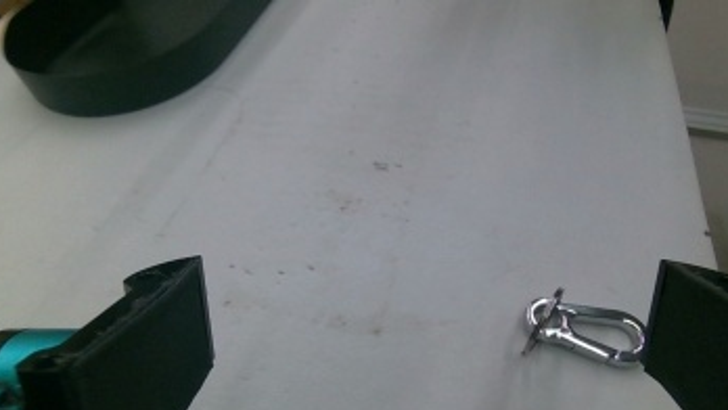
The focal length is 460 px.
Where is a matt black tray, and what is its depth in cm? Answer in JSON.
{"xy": [107, 57], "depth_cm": 34.1}
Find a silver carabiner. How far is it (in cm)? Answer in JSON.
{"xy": [551, 314], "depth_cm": 18.7}
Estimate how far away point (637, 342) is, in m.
0.181
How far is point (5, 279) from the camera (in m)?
0.225
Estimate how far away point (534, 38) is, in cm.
31.9
